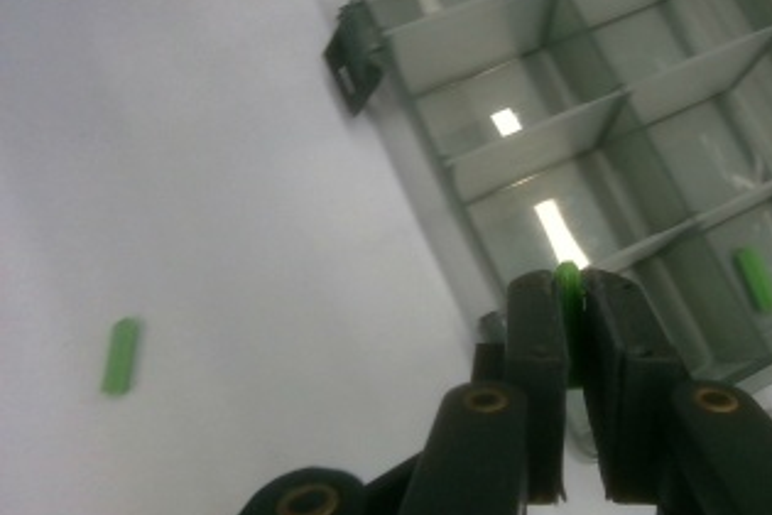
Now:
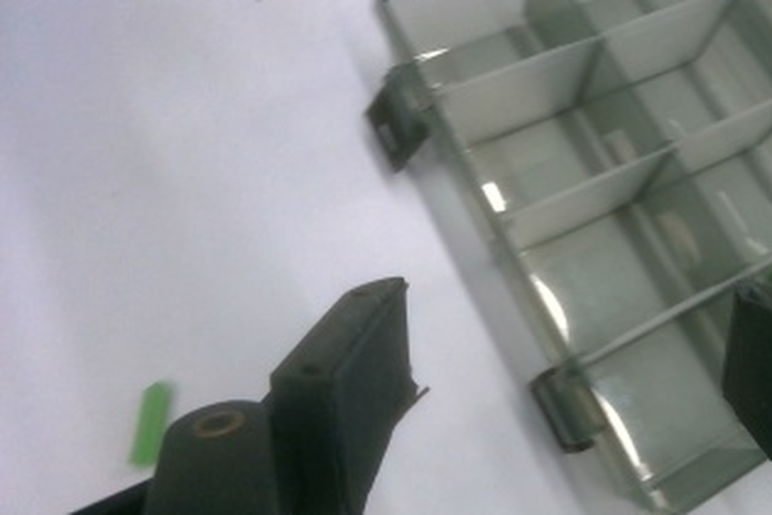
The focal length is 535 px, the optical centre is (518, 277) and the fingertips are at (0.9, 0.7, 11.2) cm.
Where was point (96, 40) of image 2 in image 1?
out of view
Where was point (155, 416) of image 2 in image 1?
[124, 349]
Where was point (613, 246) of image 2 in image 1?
[574, 191]
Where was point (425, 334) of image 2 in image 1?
[378, 277]
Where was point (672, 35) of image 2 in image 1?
out of view
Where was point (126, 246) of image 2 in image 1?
[95, 188]
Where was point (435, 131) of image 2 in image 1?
[387, 73]
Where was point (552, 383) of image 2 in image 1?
[491, 325]
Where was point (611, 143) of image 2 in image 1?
[576, 87]
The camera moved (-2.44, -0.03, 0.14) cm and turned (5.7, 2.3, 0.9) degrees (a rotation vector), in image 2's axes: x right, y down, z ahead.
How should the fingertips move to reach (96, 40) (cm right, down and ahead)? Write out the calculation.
Same point in image 1: out of view, so can't triangulate
Depth ≈ 20.9 cm
Right of the camera ≈ -16.7 cm
Down from the camera ≈ -9.4 cm
From the fingertips = (right, down, depth) - fingertips = (-16.7, -9.4, 20.9) - (0.9, 0.7, 11.2) = (-17.6, -10.1, 9.7) cm
If I closed now, would that point be between the fingertips? no
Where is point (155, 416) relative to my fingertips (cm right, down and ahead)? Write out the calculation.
Same point in image 1: (124, 349)
Lens distortion: small
Corrected for the turn = (124, 349) rotated by (-5.7, -2.3, -0.9) degrees = (83, 414)
Parallax in x = 83 - 155 = -72 px
Pixels from centre = 83 - 518 = -435 px
Depth = (focal length * move right - pixels from centre * move ahead) / parallax = (535 * (-2.44) - (-435) * 0.14) / (-72) = (-1305.4 - (-60.9)) / (-72) = -1244.5 / (-72) = 17.3 cm
Right of the camera = (x - centre x) * depth / focal length = (155 - 518) * 17.3 / 535 = -11.7 cm
Down from the camera = (y - centre y) * depth / focal length = (416 - 277) * 17.3 / 535 = 4.5 cm
From the fingertips = (right, down, depth) - fingertips = (-11.7, 4.5, 17.3) - (0.9, 0.7, 11.2) = (-12.6, 3.8, 6.1) cm
If I closed now, would that point be between the fingertips? no
